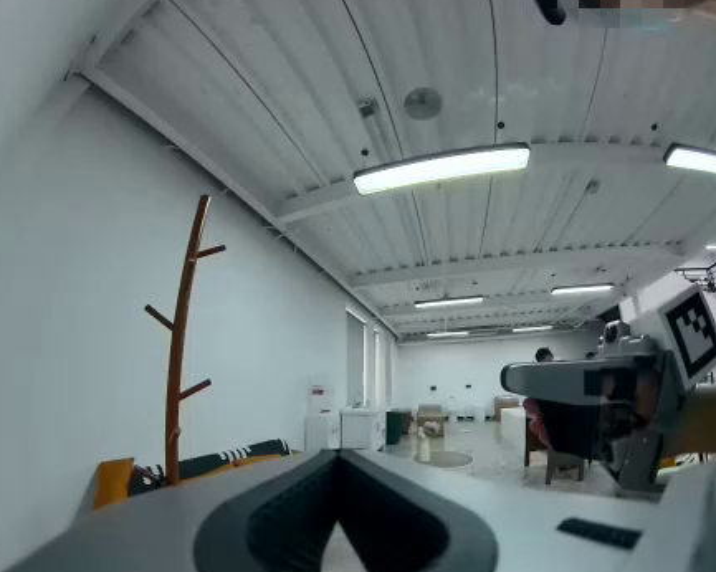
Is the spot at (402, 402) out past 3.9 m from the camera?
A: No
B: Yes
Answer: B
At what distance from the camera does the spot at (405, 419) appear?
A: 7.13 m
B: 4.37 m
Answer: B
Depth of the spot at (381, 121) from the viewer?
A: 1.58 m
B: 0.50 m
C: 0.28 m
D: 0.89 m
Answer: A
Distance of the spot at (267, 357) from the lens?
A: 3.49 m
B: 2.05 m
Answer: B
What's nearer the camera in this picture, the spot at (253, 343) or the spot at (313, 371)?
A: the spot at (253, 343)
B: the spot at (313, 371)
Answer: A
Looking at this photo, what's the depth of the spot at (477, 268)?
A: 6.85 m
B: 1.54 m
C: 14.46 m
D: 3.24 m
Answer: D
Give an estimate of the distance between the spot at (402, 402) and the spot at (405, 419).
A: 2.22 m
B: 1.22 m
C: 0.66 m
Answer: B
